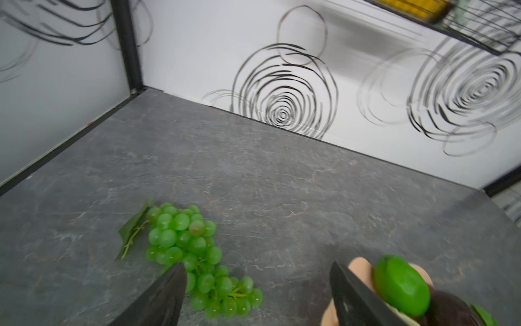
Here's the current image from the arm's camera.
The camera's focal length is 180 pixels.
Homework: given the wrist camera view, must the robot's hand move up or down to point directly at the lemon at pixel (400, 285)?

Move the hand down.

how far away is the lemon at pixel (400, 285) from the camera in this shot

It's 20.9 cm away.

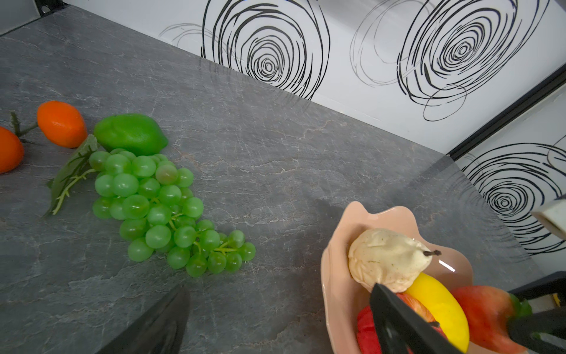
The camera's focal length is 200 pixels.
Homework: given the wrist camera view, must the robot's hand move up or down to point directly at the red apple at pixel (488, 305)?

Move the hand down.

how far away is the yellow lemon at pixel (427, 289) from the camera in this shot

It's 21.9 cm away.

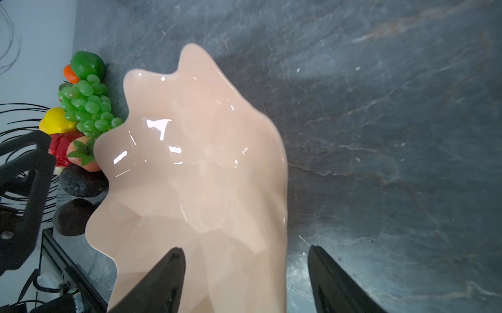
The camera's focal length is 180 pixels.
how far away is the fruit bowl at pixel (192, 162) from the camera in this shot

It's 20.8 cm away.

